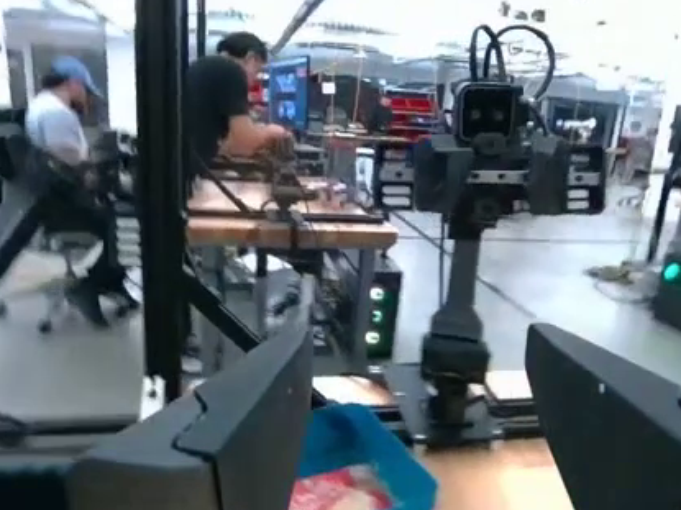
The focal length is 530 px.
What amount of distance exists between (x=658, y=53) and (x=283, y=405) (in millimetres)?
5676

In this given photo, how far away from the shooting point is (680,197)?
3724 mm

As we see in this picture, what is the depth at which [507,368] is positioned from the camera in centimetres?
278.4

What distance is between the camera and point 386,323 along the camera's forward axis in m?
2.729

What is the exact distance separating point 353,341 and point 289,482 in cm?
238.4

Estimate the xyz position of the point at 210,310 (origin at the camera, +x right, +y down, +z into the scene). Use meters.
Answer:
(-0.144, 0.063, 0.611)

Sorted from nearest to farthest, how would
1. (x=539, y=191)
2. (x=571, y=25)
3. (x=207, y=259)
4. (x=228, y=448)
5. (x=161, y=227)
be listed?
(x=228, y=448)
(x=539, y=191)
(x=161, y=227)
(x=207, y=259)
(x=571, y=25)

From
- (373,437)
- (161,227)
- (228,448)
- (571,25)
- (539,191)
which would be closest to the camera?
(228,448)

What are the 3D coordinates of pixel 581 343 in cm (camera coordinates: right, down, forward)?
(4.2, 1.6, 9.1)

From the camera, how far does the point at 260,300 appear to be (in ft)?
9.911

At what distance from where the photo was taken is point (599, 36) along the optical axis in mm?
4797

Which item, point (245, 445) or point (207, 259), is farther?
point (207, 259)

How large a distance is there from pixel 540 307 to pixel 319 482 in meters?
3.413

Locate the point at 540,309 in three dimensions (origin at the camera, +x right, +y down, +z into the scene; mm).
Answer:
(1403, 378, 3642)

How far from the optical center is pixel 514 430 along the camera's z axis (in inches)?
28.27

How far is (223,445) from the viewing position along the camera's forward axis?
6.1 centimetres

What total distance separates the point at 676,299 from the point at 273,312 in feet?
8.638

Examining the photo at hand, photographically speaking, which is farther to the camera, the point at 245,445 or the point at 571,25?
the point at 571,25

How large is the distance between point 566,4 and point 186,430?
5.773 meters

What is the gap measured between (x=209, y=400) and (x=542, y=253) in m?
5.313

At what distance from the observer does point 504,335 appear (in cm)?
318.4

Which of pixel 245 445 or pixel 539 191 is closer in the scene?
pixel 245 445

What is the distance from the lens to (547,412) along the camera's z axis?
3.69 inches
